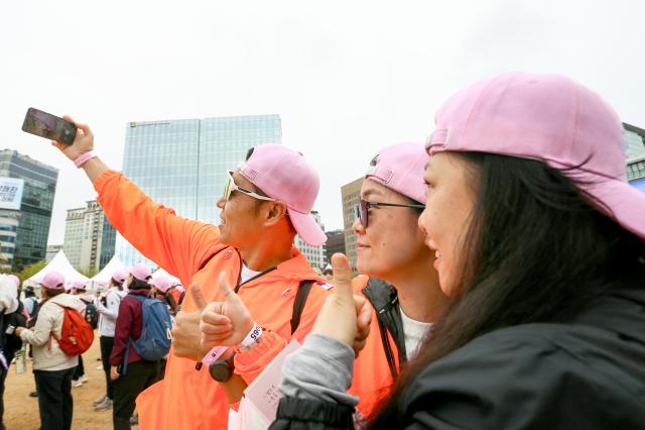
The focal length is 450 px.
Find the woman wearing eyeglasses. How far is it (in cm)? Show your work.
Position in the image: (392, 271)
Opposite edges: (372, 414), (400, 143)
Span in the image = sqrt((400 - 372)^2 + (414 - 143)^2) = 272 px
Real span: about 55.9 cm
Distance = focal length * real span / span in the image = 450 * 55.9 / 272 = 92.5 cm
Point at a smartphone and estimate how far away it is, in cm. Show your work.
Position in the image: (48, 126)
Opposite edges: (24, 117), (75, 135)
Span in the image = sqrt((75 - 24)^2 + (135 - 117)^2) = 54 px
Real span: about 13.5 cm
Distance = focal length * real span / span in the image = 450 * 13.5 / 54 = 112.5 cm
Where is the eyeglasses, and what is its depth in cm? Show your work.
Position in the image: (368, 205)
Opposite edges: (354, 212), (424, 205)
Span in the image = sqrt((424 - 354)^2 + (212 - 205)^2) = 70 px
Real span: about 15.6 cm
Distance = focal length * real span / span in the image = 450 * 15.6 / 70 = 100.3 cm
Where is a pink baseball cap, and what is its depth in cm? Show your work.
Position in the image: (287, 185)
Opposite edges: (259, 145), (326, 240)
Span in the image = sqrt((326 - 259)^2 + (240 - 145)^2) = 116 px
Real span: about 27.7 cm
Distance = focal length * real span / span in the image = 450 * 27.7 / 116 = 107.5 cm
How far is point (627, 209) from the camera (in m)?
0.457
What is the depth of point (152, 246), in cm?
114.9
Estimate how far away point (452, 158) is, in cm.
54.5
